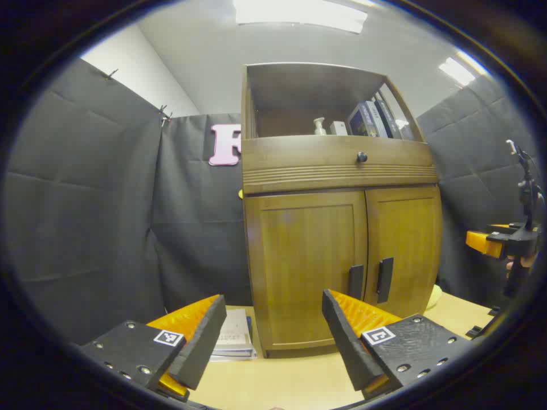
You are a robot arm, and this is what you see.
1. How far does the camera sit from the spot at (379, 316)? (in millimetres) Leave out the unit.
77
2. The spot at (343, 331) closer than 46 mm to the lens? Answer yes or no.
No.
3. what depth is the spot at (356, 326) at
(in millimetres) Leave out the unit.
74
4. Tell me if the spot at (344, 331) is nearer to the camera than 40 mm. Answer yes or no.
No.
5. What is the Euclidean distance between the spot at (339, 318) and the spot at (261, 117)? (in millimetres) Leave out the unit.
763
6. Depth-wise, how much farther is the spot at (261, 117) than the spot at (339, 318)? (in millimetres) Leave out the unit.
582
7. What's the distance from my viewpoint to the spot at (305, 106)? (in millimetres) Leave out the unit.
678
